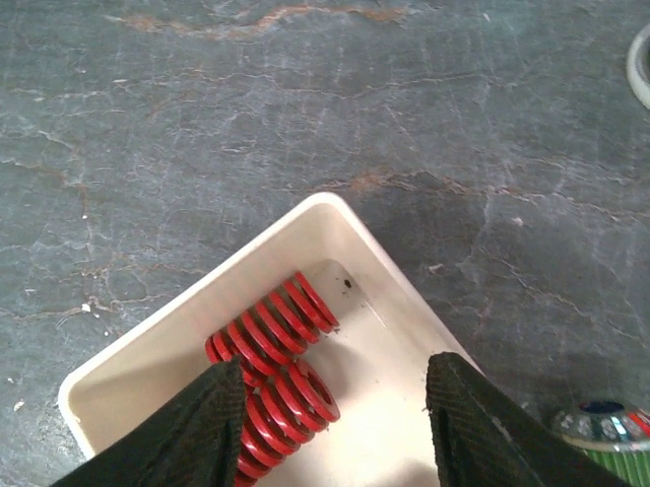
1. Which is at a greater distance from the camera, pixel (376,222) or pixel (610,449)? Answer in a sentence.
Looking at pixel (376,222) and pixel (610,449), the one further back is pixel (376,222).
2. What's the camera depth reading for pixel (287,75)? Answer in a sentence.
The depth of pixel (287,75) is 8.4 inches.
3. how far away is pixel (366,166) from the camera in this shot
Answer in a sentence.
The depth at pixel (366,166) is 7.9 inches.
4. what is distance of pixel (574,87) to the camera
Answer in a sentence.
Seen from the camera, pixel (574,87) lies at a depth of 7.9 inches.
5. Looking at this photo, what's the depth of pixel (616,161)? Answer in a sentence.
Pixel (616,161) lies at roughly 7.6 inches from the camera.
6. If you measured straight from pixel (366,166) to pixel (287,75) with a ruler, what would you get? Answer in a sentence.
The 3D distance between pixel (366,166) and pixel (287,75) comes to 2.7 inches.
